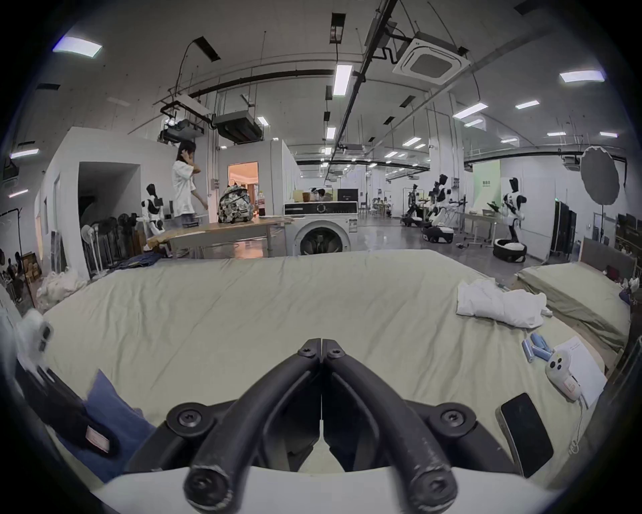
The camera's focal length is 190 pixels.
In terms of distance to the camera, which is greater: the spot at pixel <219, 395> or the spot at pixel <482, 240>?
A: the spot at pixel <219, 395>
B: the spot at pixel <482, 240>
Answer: B
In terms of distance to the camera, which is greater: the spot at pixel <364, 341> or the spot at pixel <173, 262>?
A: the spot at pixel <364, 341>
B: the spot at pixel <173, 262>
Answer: B
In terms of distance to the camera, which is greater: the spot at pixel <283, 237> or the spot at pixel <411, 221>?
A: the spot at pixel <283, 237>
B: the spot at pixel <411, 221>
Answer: B
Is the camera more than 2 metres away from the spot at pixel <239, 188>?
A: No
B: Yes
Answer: A
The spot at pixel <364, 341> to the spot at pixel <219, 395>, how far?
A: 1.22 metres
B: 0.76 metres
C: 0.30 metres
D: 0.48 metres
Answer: C
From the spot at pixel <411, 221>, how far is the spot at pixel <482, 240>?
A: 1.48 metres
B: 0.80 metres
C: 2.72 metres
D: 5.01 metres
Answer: C
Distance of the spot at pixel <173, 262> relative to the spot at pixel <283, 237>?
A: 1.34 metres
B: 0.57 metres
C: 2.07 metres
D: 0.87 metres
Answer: D
